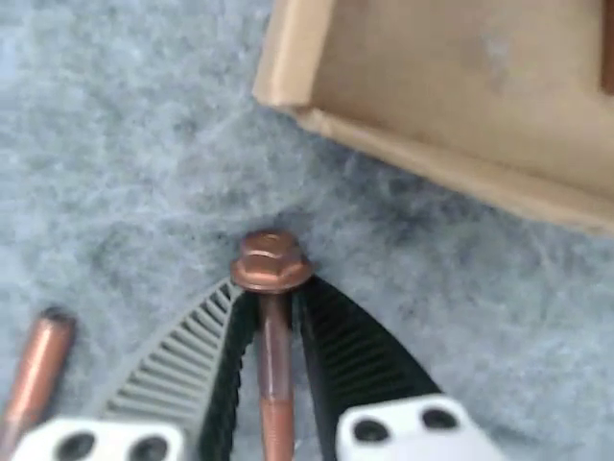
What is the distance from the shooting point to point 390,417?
0.075 meters

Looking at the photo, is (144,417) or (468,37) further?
(468,37)

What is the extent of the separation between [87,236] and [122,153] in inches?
0.88

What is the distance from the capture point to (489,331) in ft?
0.463

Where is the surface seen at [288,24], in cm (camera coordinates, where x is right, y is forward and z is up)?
(-0.3, 6.1, 2.9)

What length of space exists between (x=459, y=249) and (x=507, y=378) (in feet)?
0.182

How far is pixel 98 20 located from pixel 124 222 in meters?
0.045

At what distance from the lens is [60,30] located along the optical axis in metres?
0.092

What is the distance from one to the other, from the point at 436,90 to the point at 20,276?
113 mm

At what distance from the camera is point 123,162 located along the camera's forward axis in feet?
0.334

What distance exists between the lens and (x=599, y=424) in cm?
16.8

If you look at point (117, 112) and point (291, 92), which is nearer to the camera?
point (291, 92)

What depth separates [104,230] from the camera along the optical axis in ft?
0.346

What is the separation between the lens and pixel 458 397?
14.7 centimetres

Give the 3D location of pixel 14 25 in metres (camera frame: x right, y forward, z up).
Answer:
(-0.061, 0.090, 0.043)

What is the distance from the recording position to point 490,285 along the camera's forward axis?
0.135 metres

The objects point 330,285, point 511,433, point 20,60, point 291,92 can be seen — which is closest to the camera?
point 291,92

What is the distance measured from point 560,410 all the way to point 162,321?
14.6 cm

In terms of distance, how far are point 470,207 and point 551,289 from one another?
0.044m

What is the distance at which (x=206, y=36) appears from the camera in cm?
9.8

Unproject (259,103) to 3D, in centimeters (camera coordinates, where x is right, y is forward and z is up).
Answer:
(-1.1, 10.5, 3.1)

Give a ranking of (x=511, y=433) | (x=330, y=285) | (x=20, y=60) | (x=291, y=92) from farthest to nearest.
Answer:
(x=511, y=433), (x=330, y=285), (x=20, y=60), (x=291, y=92)
